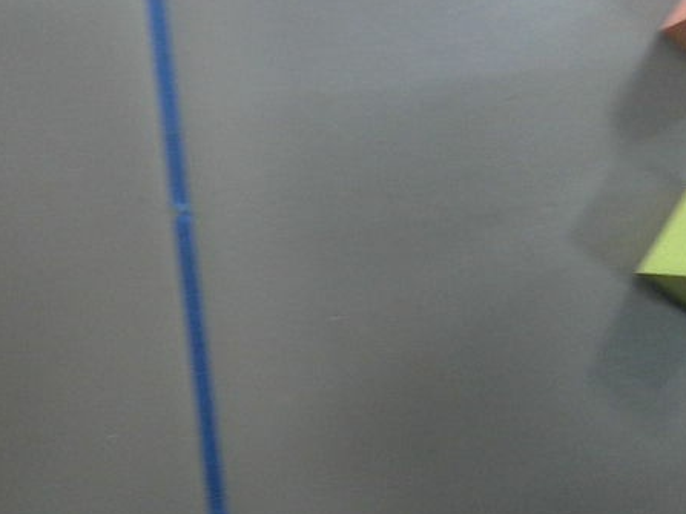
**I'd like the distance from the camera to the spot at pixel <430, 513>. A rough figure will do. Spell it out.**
forty centimetres

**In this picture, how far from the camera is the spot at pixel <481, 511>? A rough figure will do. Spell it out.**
forty-one centimetres

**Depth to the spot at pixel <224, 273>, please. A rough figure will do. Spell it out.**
thirty-eight centimetres

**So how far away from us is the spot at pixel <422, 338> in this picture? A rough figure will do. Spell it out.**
forty centimetres

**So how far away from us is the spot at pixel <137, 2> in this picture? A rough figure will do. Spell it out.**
thirty-seven centimetres

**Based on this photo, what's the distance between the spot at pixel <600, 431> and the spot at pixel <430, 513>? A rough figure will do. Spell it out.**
eleven centimetres

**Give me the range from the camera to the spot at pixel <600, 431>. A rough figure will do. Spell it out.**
forty-two centimetres

